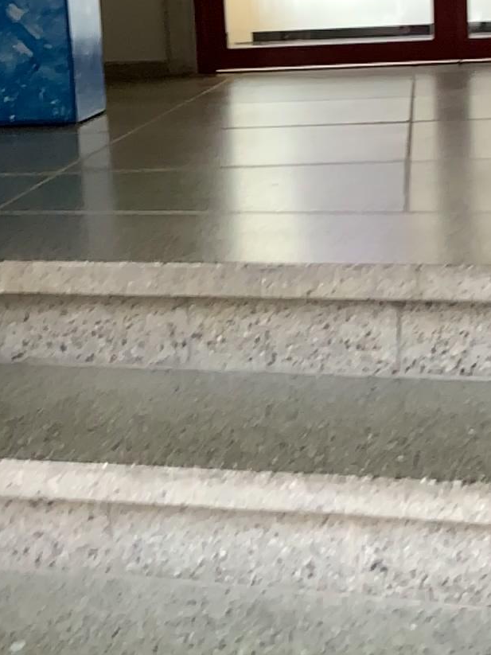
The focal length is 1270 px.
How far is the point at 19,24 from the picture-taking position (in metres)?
3.44

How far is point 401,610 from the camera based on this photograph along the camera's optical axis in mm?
1437

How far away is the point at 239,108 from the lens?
357 centimetres

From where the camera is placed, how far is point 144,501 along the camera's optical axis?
1583mm

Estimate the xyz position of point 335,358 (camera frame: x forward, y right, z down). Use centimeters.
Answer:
(174, 12, 4)

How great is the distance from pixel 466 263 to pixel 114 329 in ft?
1.68

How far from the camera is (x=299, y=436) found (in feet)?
5.14

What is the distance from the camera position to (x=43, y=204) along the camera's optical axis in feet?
7.57

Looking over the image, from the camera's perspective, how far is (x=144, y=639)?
1.44m

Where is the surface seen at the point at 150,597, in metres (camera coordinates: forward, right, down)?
(1.51, -0.11, 0.31)

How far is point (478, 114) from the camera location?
3.13 m

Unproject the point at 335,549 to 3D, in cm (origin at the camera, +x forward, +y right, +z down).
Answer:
(151, 11, 26)

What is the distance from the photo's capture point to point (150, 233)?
77.5 inches
